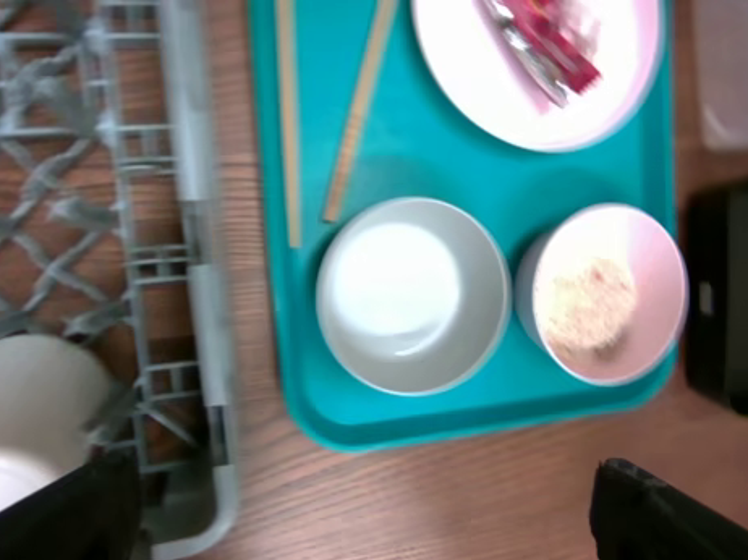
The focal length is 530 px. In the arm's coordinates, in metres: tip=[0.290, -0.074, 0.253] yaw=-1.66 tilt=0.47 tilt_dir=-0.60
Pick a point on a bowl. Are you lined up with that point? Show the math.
Bowl: at (412, 277)
Going straight down, the gripper lands at: (271, 326)
Error right in the image ≈ 0.093 m
Error up in the image ≈ 0.032 m
Image right, in the arm's axes = (cos(yaw), sin(yaw)) = (cos(-1.66), sin(-1.66)) = (-0.089, -0.996)
Image up, in the arm's axes = (-sin(yaw), cos(yaw)) = (0.996, -0.089)
Move = error right × image right + error up × image up = 0.093 × (-0.089, -0.996) + 0.032 × (0.996, -0.089) = (0.024, -0.095) m
New position = tip + move = (0.290, -0.074) + (0.024, -0.095) = (0.314, -0.169) m
Length of the move = √(0.024² + (-0.095)²) = 0.098 m
Lined up (within 0.02 m)? 0.098 ≥ 0.02, so no
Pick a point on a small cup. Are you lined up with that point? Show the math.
Small cup: at (31, 386)
Going straight down, the gripper lands at: (271, 326)
Error right in the image ≈ -0.117 m
Error up in the image ≈ -0.019 m
Image right, in the arm's axes = (cos(yaw), sin(yaw)) = (cos(-1.66), sin(-1.66)) = (-0.089, -0.996)
Image up, in the arm's axes = (-sin(yaw), cos(yaw)) = (0.996, -0.089)
Move = error right × image right + error up × image up = -0.117 × (-0.089, -0.996) + (-0.019) × (0.996, -0.089) = (-0.009, 0.118) m
New position = tip + move = (0.290, -0.074) + (-0.009, 0.118) = (0.281, 0.044) m
Length of the move = √((-0.009)² + 0.118²) = 0.118 m
Lined up (within 0.02 m)? 0.118 ≥ 0.02, so no
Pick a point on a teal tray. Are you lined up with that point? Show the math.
Teal tray: at (429, 156)
Going straight down, the gripper lands at: (271, 326)
Error right in the image ≈ 0.107 m
Error up in the image ≈ 0.116 m
Image right, in the arm's axes = (cos(yaw), sin(yaw)) = (cos(-1.66), sin(-1.66)) = (-0.089, -0.996)
Image up, in the arm's axes = (-sin(yaw), cos(yaw)) = (0.996, -0.089)
Move = error right × image right + error up × image up = 0.107 × (-0.089, -0.996) + 0.116 × (0.996, -0.089) = (0.106, -0.117) m
New position = tip + move = (0.290, -0.074) + (0.106, -0.117) = (0.396, -0.191) m
Length of the move = √(0.106² + (-0.117)²) = 0.158 m
Lined up (within 0.02 m)? 0.158 ≥ 0.02, so no
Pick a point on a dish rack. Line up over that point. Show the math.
Dish rack: at (34, 212)
Going straight down, the gripper lands at: (271, 326)
Error right in the image ≈ -0.136 m
Error up in the image ≈ 0.068 m
Image right, in the arm's axes = (cos(yaw), sin(yaw)) = (cos(-1.66), sin(-1.66)) = (-0.089, -0.996)
Image up, in the arm's axes = (-sin(yaw), cos(yaw)) = (0.996, -0.089)
Move = error right × image right + error up × image up = -0.136 × (-0.089, -0.996) + 0.068 × (0.996, -0.089) = (0.080, 0.129) m
New position = tip + move = (0.290, -0.074) + (0.080, 0.129) = (0.370, 0.055) m
Length of the move = √(0.080² + 0.129²) = 0.152 m
Lined up before the move (within 0.02 m)? 0.152 ≥ 0.02, so no
